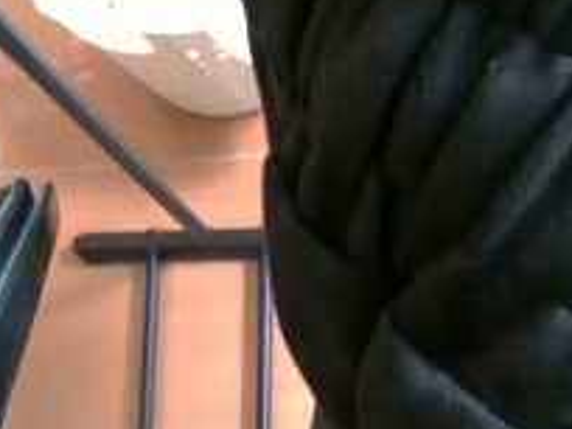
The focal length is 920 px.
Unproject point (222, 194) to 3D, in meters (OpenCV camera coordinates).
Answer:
(-0.090, -0.027, 1.366)

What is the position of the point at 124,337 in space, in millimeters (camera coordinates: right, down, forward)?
(-230, 181, 1332)

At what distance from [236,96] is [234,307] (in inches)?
11.74

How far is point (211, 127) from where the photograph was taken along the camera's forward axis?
4.606 feet

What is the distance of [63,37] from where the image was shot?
150.0 cm

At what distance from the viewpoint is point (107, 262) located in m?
1.370

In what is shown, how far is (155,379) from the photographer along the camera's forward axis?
4.276 feet

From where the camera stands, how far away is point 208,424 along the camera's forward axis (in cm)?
127.0

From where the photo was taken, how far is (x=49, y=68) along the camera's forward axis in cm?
82.8

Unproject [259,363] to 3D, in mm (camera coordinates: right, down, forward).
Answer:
(-34, 210, 1278)

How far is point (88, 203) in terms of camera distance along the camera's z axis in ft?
4.623

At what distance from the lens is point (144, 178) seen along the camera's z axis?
110.1 cm

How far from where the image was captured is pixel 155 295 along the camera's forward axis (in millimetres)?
1332
